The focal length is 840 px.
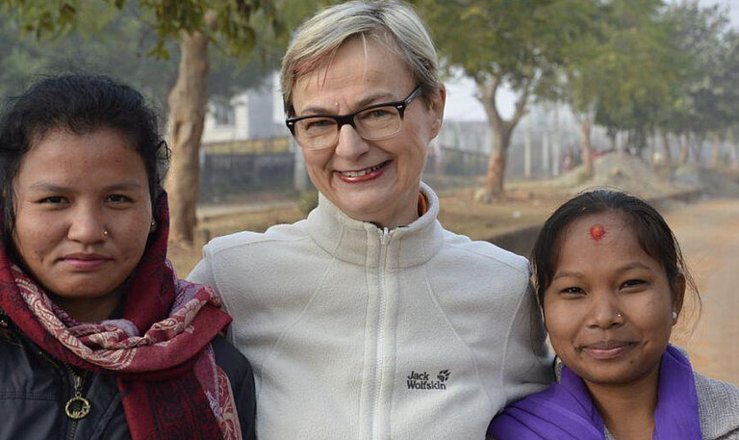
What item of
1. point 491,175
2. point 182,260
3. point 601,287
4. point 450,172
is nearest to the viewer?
point 601,287

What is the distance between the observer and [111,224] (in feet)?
5.82

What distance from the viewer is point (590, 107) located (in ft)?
111

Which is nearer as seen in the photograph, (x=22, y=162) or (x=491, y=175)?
(x=22, y=162)

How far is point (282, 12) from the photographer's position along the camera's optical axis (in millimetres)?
10773

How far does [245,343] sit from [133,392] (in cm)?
47

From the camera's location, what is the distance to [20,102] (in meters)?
1.81

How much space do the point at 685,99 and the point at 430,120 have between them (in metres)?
37.0

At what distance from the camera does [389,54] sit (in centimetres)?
204

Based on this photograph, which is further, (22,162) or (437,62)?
(437,62)

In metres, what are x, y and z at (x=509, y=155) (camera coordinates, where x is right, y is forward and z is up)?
(7.66, 46.16, 3.53)

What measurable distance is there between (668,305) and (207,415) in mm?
1159

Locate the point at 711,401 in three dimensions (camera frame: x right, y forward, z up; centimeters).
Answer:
(85, 210, -45)

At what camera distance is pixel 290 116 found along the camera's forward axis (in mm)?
2141

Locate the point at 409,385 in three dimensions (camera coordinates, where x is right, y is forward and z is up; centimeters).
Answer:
(10, 208, -41)

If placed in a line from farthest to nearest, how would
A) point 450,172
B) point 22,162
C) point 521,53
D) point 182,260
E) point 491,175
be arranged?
point 450,172, point 491,175, point 521,53, point 182,260, point 22,162

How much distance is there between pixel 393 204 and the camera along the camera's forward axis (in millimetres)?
2133

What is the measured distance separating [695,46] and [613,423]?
42458 millimetres

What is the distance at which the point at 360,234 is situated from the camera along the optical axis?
7.02ft

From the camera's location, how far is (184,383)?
5.91 feet

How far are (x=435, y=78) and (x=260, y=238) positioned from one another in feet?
2.05

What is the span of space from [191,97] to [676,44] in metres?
30.4
